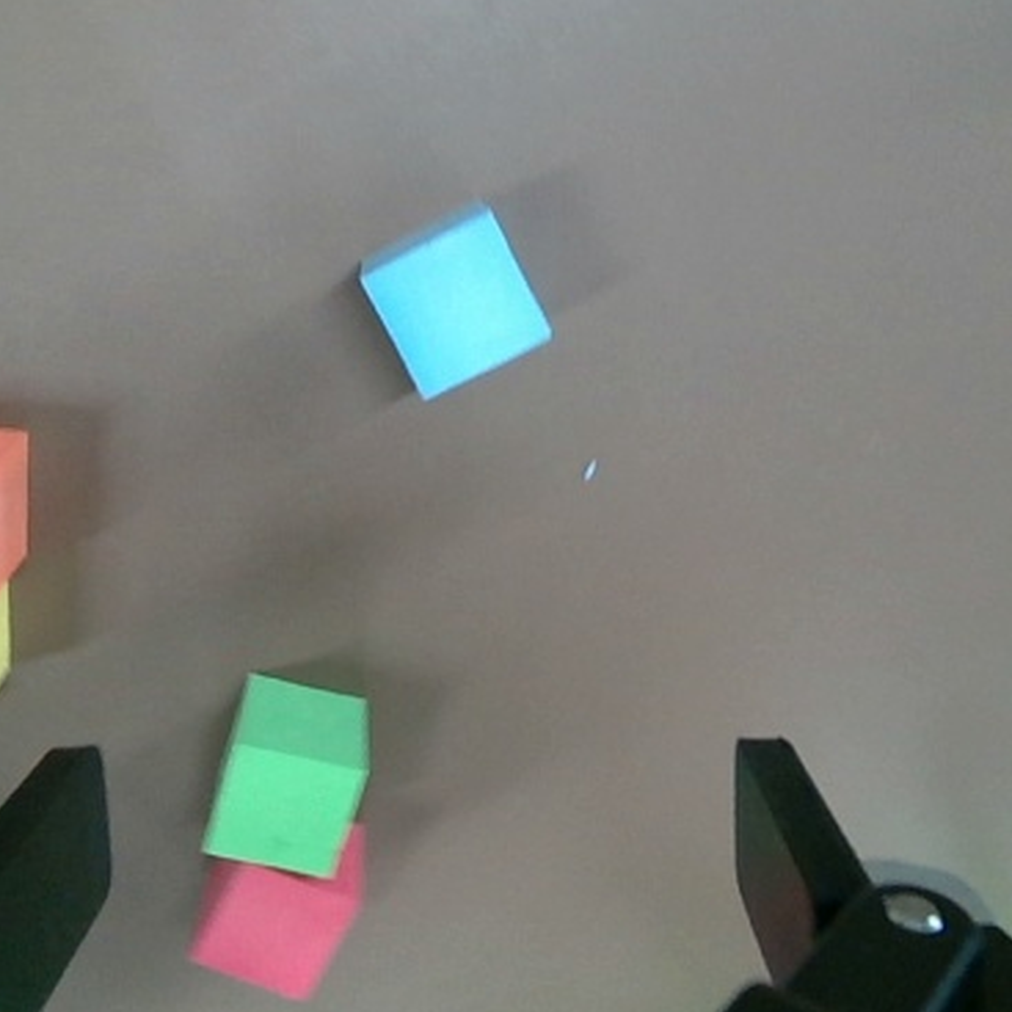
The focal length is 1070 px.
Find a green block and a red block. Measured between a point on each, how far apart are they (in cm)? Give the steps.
Green block: at (299, 748), depth ≈ 48.7 cm
Red block: at (274, 927), depth ≈ 50.1 cm
Offset in the image plane ≈ 9.2 cm
Depth offset = 50.1 − 48.7 = 1.4 cm
Distance = √(offset in the image plane² + depth offset²) = √(9.2² + 1.4²) = 9.3 cm
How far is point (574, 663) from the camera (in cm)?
55.0
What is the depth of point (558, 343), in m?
0.51
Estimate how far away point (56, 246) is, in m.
0.47
